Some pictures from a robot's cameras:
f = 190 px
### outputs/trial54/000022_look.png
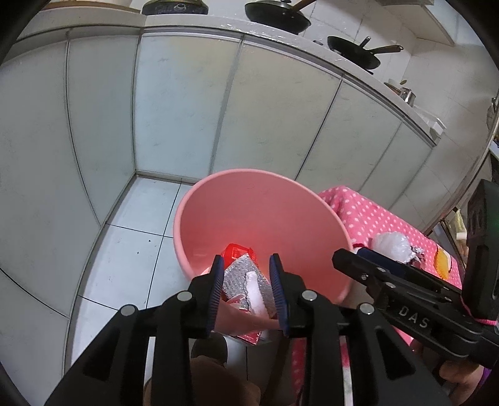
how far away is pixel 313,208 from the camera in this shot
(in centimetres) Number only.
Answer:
28.6
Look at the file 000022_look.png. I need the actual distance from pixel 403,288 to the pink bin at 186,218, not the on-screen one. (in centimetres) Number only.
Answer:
20.9
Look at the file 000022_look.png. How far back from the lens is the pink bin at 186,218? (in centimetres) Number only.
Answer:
21.0
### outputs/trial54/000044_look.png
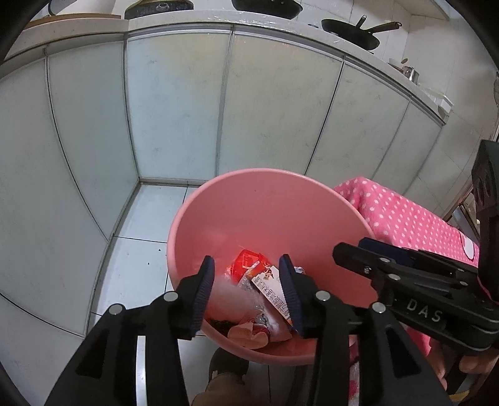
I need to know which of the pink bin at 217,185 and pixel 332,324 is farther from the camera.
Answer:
pink bin at 217,185
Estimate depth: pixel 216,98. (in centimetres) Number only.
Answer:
57.9
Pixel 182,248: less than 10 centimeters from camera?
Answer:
No.
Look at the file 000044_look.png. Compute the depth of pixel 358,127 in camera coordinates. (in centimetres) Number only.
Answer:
65.8
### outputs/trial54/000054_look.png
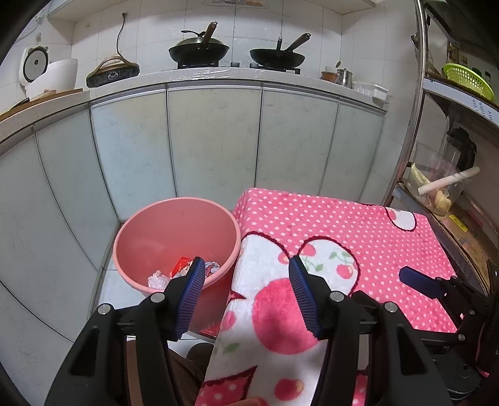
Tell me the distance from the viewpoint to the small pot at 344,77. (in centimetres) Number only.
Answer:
86.3
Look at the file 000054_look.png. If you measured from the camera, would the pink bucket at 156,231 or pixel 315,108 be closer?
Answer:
pink bucket at 156,231
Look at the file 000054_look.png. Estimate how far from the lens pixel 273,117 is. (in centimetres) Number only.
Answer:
77.0
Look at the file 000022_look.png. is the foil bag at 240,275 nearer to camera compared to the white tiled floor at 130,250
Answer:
Yes.
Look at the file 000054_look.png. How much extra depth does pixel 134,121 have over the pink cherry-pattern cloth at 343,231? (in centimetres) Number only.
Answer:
30.0
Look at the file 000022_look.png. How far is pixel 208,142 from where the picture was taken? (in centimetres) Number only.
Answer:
74.6
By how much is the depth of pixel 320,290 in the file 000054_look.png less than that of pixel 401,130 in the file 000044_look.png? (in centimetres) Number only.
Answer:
55.0
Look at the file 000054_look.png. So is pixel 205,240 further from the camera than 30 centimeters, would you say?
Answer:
Yes.
